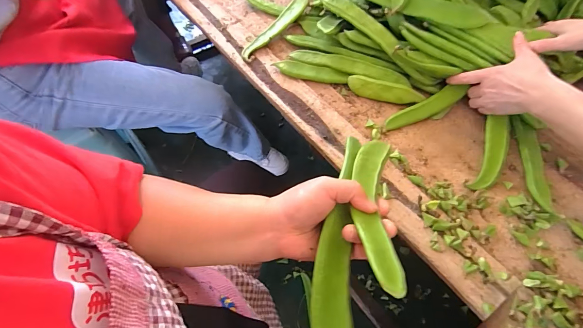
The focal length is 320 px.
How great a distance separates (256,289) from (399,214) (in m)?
0.259

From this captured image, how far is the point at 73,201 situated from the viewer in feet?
0.813

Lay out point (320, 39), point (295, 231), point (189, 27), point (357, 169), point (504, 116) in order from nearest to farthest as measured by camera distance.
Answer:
point (295, 231) < point (357, 169) < point (504, 116) < point (320, 39) < point (189, 27)

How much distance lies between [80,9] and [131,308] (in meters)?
0.750

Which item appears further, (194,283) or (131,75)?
(131,75)

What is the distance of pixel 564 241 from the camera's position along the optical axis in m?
0.436

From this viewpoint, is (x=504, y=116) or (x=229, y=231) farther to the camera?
(x=504, y=116)

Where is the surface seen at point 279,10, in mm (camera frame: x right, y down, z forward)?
(-24, -315, 668)

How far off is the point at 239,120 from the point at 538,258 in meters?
0.641

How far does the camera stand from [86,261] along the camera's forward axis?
0.219 meters

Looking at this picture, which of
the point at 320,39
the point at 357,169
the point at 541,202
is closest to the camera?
the point at 357,169

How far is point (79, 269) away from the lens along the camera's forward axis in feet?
0.697

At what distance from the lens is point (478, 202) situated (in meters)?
0.451

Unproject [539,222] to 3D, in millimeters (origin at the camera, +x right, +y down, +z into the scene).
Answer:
(334, 78, 438)

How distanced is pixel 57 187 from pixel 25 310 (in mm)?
97

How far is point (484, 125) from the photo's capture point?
53.5 centimetres

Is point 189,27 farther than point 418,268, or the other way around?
point 189,27

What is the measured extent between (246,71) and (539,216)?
49.9 centimetres

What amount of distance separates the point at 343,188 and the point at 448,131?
0.326 m

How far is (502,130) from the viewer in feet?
1.648

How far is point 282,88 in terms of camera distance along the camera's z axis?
55.9 centimetres

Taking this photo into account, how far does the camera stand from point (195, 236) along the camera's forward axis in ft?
1.011

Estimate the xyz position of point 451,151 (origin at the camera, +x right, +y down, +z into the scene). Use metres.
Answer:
(0.251, -0.020, 0.510)
